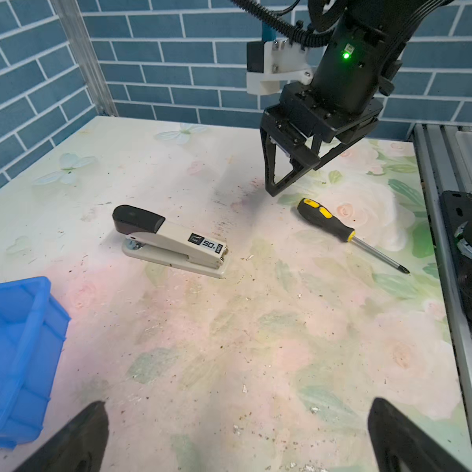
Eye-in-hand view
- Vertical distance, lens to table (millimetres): 264
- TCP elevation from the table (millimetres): 160
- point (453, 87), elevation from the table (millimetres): 72
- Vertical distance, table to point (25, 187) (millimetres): 0
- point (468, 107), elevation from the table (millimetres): 42
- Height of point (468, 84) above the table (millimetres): 77
